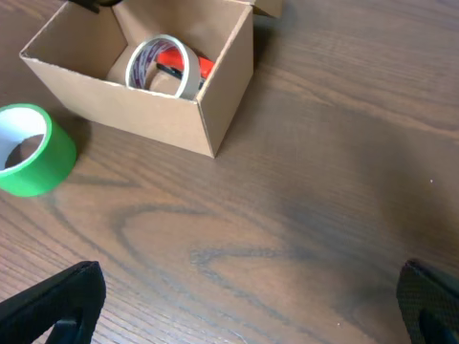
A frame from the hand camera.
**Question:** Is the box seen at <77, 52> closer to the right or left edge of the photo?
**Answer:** Left

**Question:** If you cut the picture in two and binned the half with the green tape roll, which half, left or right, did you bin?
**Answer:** Left

